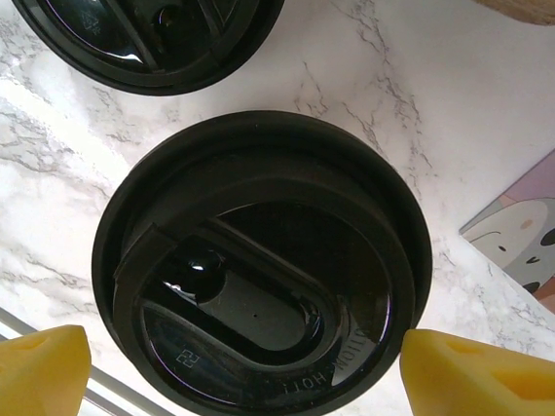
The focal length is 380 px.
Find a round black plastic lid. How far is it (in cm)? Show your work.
Position in the image: (158, 28)
Endpoints: (32, 28), (271, 28)
Apparent span = 271 - 32 = 239 px
Physical span: about 7.5 cm
Distance from the camera = focal length * physical span / apparent span = 380 * 7.5 / 239 = 11.9 cm
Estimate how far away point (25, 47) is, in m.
0.182
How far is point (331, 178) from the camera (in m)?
0.083
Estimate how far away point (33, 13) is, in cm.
11.1
